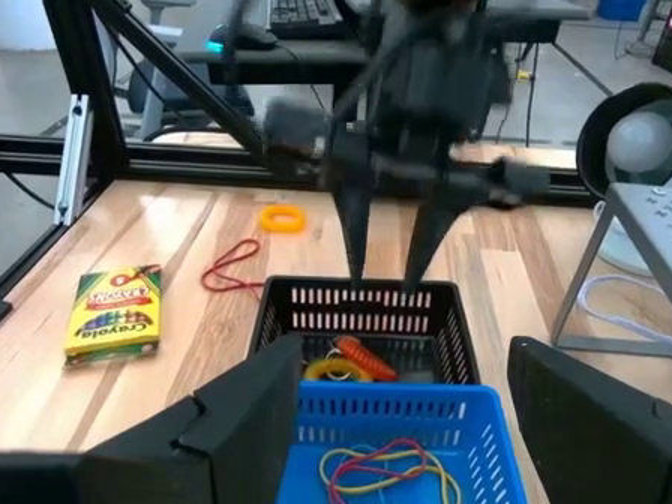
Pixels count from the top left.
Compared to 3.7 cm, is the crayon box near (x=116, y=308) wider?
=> Yes
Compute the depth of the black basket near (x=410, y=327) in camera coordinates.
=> 41.6 cm
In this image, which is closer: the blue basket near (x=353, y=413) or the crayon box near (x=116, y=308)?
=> The blue basket
